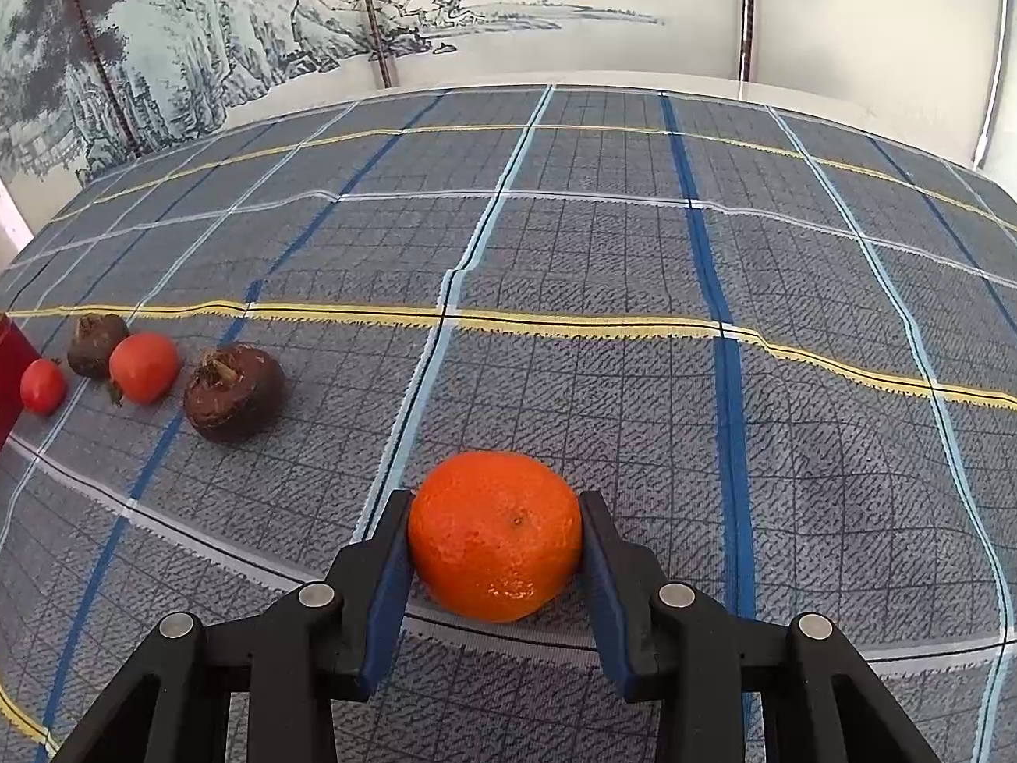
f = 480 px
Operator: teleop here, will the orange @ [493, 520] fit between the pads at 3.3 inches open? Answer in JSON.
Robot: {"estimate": true}
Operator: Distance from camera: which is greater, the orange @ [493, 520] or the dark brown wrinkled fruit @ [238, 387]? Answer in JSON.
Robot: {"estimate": "dark brown wrinkled fruit"}
